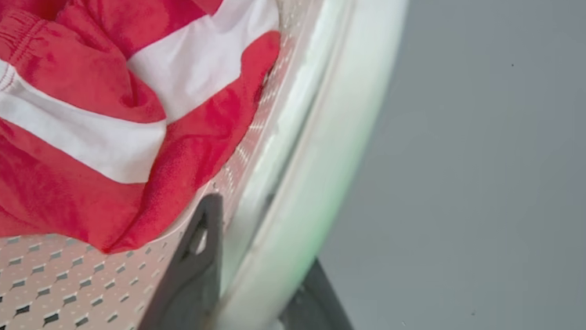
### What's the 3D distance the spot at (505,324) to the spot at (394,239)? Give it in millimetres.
That's roughly 172 millimetres.

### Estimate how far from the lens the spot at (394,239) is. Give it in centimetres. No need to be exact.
It's roughly 46 centimetres from the lens.

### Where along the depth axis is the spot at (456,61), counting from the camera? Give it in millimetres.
That's 467 millimetres.

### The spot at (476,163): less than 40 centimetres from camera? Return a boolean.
False

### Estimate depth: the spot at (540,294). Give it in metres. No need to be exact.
Roughly 0.49 metres from the viewpoint.

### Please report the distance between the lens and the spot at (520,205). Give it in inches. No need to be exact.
Roughly 19 inches.

